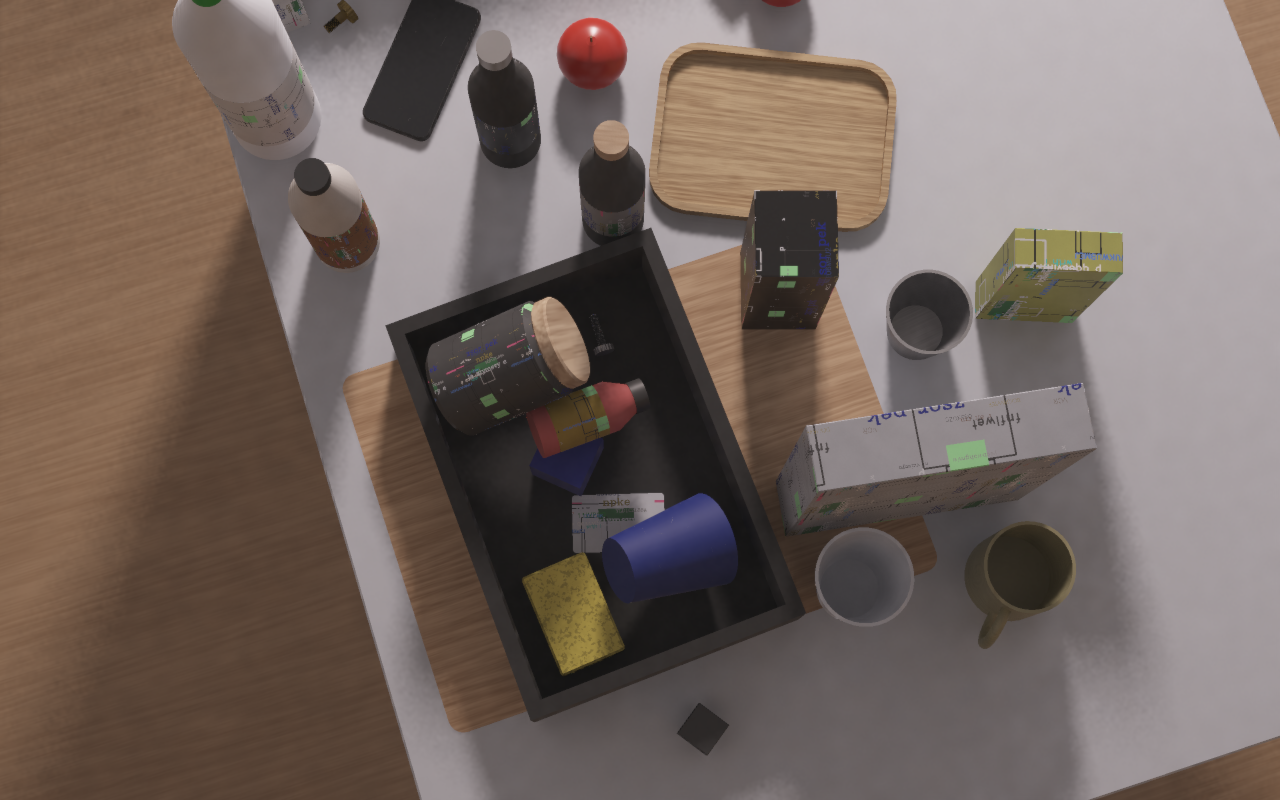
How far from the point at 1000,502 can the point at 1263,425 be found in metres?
0.27

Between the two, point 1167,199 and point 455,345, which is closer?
point 455,345

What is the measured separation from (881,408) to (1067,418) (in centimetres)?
31.2

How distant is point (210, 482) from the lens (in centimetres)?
239.9

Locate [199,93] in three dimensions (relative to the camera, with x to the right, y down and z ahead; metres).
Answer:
(-0.618, -0.430, 2.507)

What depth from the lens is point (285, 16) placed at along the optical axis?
1727mm

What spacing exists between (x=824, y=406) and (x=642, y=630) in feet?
0.90

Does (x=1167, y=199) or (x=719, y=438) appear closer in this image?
(x=719, y=438)

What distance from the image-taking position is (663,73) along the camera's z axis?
5.720 feet

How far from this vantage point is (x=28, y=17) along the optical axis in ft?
8.29

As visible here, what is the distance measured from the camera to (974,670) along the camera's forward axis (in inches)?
64.78

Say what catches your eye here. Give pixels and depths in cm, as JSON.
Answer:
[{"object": "bolt", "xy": [341, 16], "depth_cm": 174.8}, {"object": "bottle", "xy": [586, 415], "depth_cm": 159.0}]

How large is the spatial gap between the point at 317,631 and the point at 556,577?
82.6 centimetres

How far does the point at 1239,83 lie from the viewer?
1.76 metres

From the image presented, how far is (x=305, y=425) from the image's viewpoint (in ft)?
7.93

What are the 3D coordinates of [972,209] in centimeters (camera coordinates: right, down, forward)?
(32.2, -18.5, 173.2)

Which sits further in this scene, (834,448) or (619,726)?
(619,726)

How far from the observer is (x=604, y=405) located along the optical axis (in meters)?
1.59
